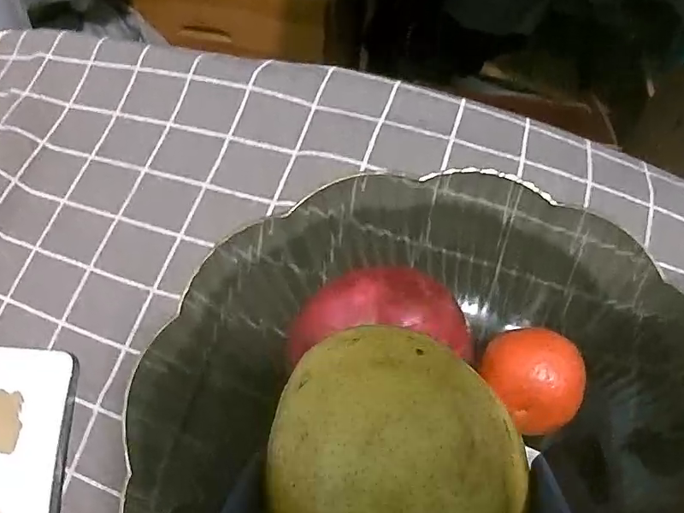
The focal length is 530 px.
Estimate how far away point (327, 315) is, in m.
0.18
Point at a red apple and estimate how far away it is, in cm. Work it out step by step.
Position in the image: (366, 296)
Edges: (295, 318), (461, 313)
Apparent span = √((461 − 295)² + (318 − 313)²) = 166 px
True span ≈ 6.0 cm
Distance from the camera = focal length × true span ÷ apparent span = 530 × 6.0 ÷ 166 = 19.2 cm
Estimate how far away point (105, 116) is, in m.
0.27
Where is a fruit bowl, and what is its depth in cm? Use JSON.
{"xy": [518, 257], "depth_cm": 25.8}
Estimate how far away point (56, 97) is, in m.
0.27
